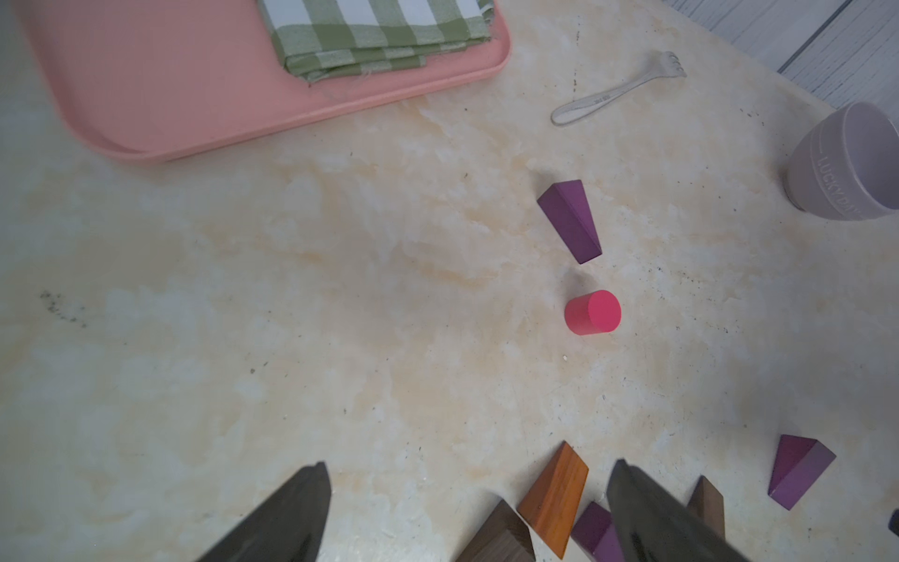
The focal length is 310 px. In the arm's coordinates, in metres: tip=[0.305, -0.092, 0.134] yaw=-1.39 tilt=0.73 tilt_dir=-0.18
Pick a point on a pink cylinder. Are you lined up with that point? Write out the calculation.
Pink cylinder: pixel (591, 311)
Spot straight below the gripper: (404, 415)
Offset right in the image ≈ 0.129 m
Offset up in the image ≈ 0.067 m
Image right, in the arm's axes = (cos(yaw), sin(yaw)) = (cos(-1.39), sin(-1.39)) = (0.180, -0.984)
Image up, in the arm's axes = (-sin(yaw), cos(yaw)) = (0.984, 0.180)
Move = offset right * image right + offset up * image up = 0.129 * (0.180, -0.984) + 0.067 * (0.984, 0.180) = (0.089, -0.115) m
Goal = tip + move = (0.305, -0.092) + (0.089, -0.115) = (0.394, -0.207) m
Length of the move = sqrt(0.089^2 + (-0.115)^2) = 0.145 m
Lined up (within 0.02 m)? 0.145 >= 0.02, so no
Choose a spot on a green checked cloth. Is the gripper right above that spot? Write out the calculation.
Green checked cloth: pixel (332, 38)
Spot straight below the gripper: (404, 415)
Offset right in the image ≈ -0.061 m
Offset up in the image ≈ 0.240 m
Image right, in the arm's axes = (cos(yaw), sin(yaw)) = (cos(-1.39), sin(-1.39)) = (0.180, -0.984)
Image up, in the arm's axes = (-sin(yaw), cos(yaw)) = (0.984, 0.180)
Move = offset right * image right + offset up * image up = -0.061 * (0.180, -0.984) + 0.240 * (0.984, 0.180) = (0.225, 0.103) m
Goal = tip + move = (0.305, -0.092) + (0.225, 0.103) = (0.530, 0.011) m
Length of the move = sqrt(0.225^2 + 0.103^2) = 0.247 m
Lined up (within 0.02 m)? 0.247 >= 0.02, so no
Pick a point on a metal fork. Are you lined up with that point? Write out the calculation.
Metal fork: pixel (666, 67)
Spot straight below the gripper: (404, 415)
Offset right in the image ≈ 0.254 m
Offset up in the image ≈ 0.313 m
Image right, in the arm's axes = (cos(yaw), sin(yaw)) = (cos(-1.39), sin(-1.39)) = (0.180, -0.984)
Image up, in the arm's axes = (-sin(yaw), cos(yaw)) = (0.984, 0.180)
Move = offset right * image right + offset up * image up = 0.254 * (0.180, -0.984) + 0.313 * (0.984, 0.180) = (0.354, -0.194) m
Goal = tip + move = (0.305, -0.092) + (0.354, -0.194) = (0.659, -0.286) m
Length of the move = sqrt(0.354^2 + (-0.194)^2) = 0.404 m
Lined up (within 0.02 m)? 0.404 >= 0.02, so no
